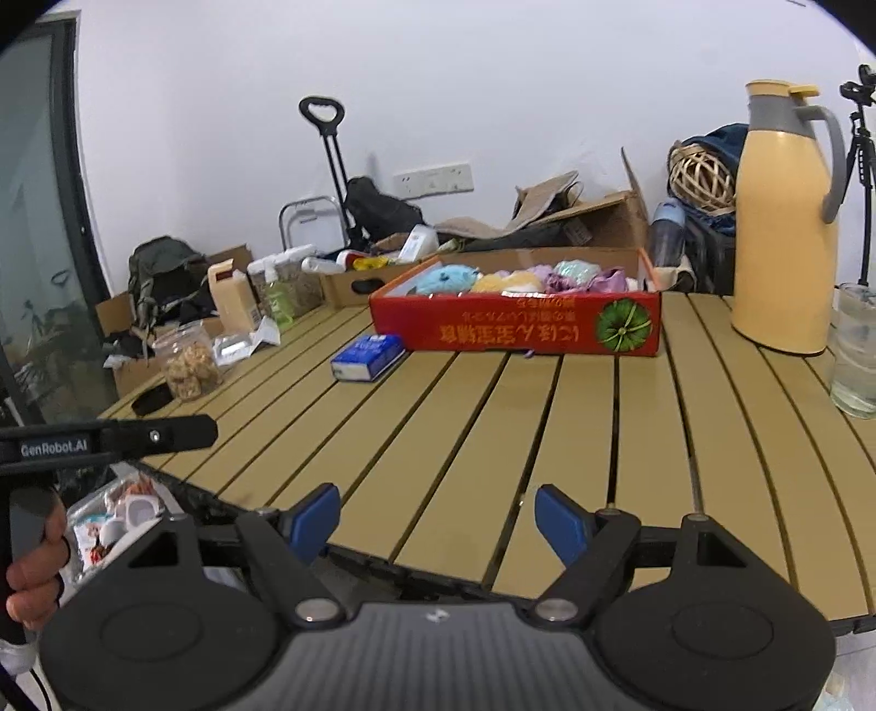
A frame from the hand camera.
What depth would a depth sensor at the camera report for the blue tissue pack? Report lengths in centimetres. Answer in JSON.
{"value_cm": 42.4}

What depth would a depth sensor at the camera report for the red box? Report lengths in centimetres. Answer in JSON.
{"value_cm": 44.8}

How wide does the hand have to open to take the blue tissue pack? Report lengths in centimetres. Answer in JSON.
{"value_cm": 8.0}

